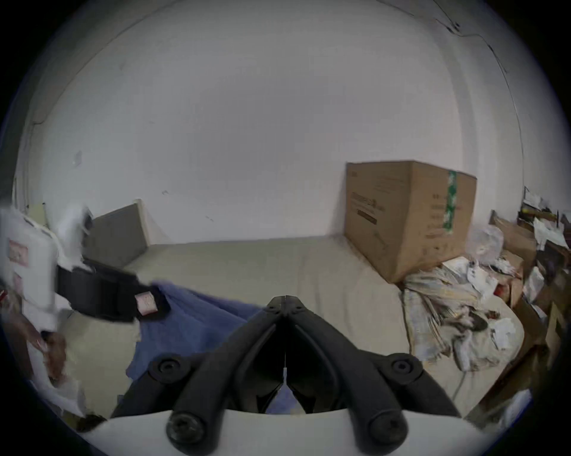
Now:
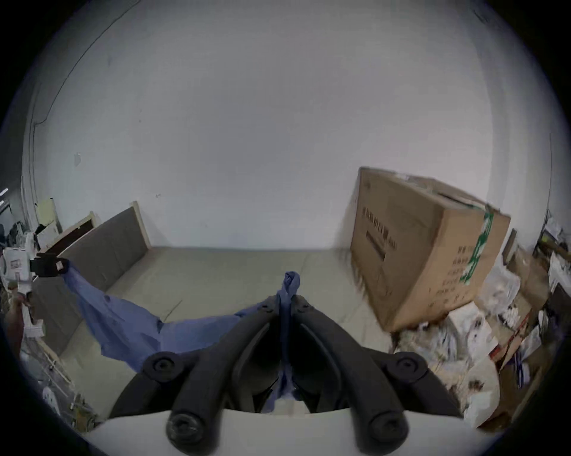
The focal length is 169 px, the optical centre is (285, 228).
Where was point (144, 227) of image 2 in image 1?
[145, 225]
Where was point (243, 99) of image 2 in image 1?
[248, 107]
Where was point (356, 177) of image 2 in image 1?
[343, 171]
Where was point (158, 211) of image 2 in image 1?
[161, 208]
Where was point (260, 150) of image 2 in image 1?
[263, 148]
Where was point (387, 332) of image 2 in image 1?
[393, 284]
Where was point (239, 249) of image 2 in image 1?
[242, 241]
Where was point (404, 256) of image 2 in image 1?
[392, 212]
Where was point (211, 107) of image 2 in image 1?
[220, 113]
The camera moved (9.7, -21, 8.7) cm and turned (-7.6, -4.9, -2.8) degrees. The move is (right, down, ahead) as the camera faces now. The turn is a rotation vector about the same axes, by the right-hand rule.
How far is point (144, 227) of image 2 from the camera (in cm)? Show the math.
In image 1: (145, 225)
Lens distortion: too large to triangulate
Depth by eye ≈ 103.3 cm
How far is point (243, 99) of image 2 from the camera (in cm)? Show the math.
In image 1: (248, 107)
Lens distortion: too large to triangulate
Depth by eye ≈ 68.1 cm
